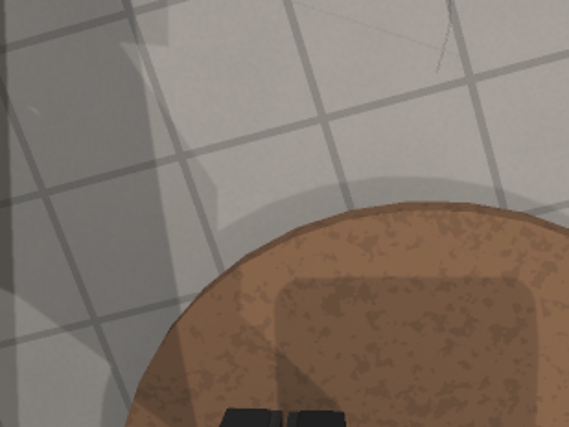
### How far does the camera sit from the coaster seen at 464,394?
The estimated depth of the coaster seen at 464,394 from the camera is 13.9 centimetres.

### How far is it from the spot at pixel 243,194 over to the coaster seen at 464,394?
Between the spot at pixel 243,194 and the coaster seen at 464,394, the distance is 4.6 centimetres.

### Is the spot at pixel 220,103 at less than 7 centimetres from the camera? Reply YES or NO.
NO

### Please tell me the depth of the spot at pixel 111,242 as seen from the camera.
The depth of the spot at pixel 111,242 is 14.2 centimetres.

